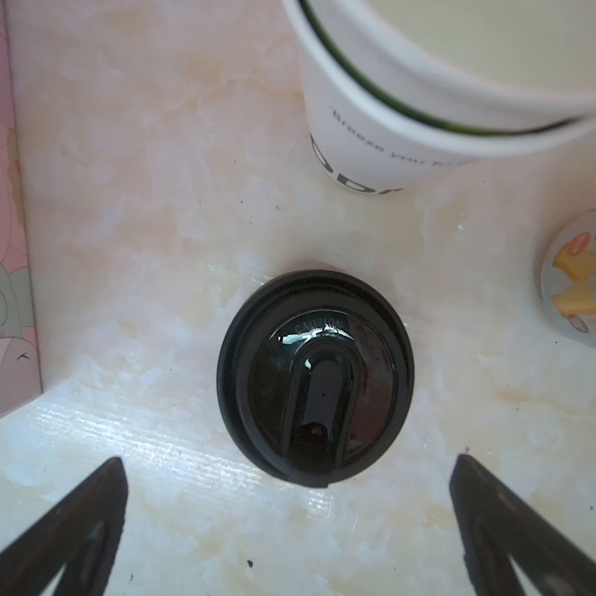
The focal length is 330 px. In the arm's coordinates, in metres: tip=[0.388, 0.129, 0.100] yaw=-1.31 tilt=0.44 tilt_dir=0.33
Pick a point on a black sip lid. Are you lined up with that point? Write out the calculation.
Black sip lid: at (317, 367)
Going straight down, the gripper lands at: (287, 411)
Error right in the image: about 0.013 m
Error up in the image: about 0.017 m
Image right, in the arm's axes = (cos(yaw), sin(yaw)) = (cos(-1.31), sin(-1.31)) = (0.258, -0.966)
Image up, in the arm's axes = (-sin(yaw), cos(yaw)) = (0.966, 0.258)
Move = error right * image right + error up * image up = 0.013 * (0.258, -0.966) + 0.017 * (0.966, 0.258) = (0.020, -0.008) m
Goal = tip + move = (0.388, 0.129) + (0.020, -0.008) = (0.408, 0.121) m
Distance to move = sqrt(0.020^2 + (-0.008)^2) = 0.022 m
Lined up (within 0.02 m)? 0.022 >= 0.02, so no
